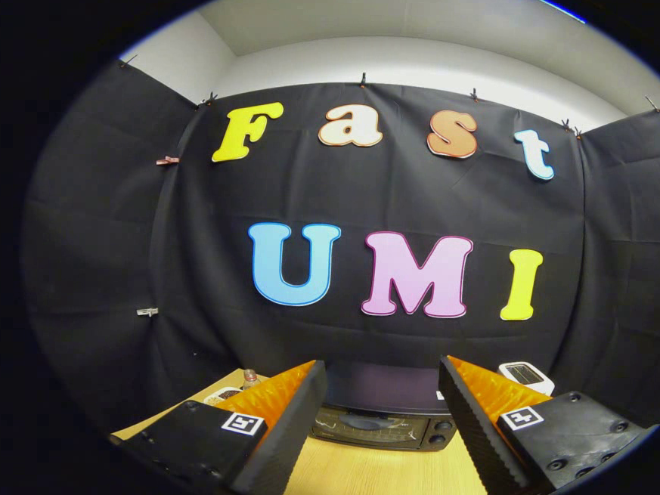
Give an estimate of the distance between the dark toaster oven @ x=383, y=414 and pixel x=415, y=118.
Answer:
Roughly 112.9 centimeters in a straight line.
Which is closer: the dark toaster oven @ x=383, y=414, pixel x=415, y=118?
Answer:
The dark toaster oven @ x=383, y=414 is closest.
If you stretched a string from pixel x=249, y=284 straight to pixel x=563, y=356, how long would it be?
Answer:
Best guess: 139.1 centimeters.
Estimate the true distance between pixel x=376, y=148 and pixel x=400, y=145.
Answer:
Looks like 9.1 centimeters.
